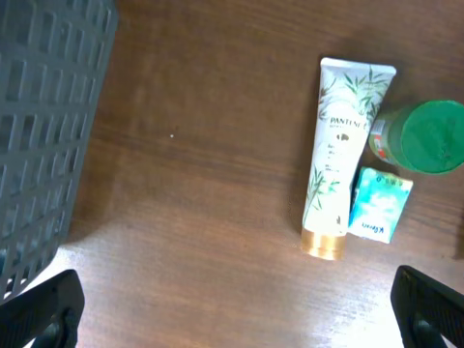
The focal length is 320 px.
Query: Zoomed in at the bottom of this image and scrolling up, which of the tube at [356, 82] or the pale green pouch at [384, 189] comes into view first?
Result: the pale green pouch
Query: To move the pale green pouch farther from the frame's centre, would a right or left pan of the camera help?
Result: left
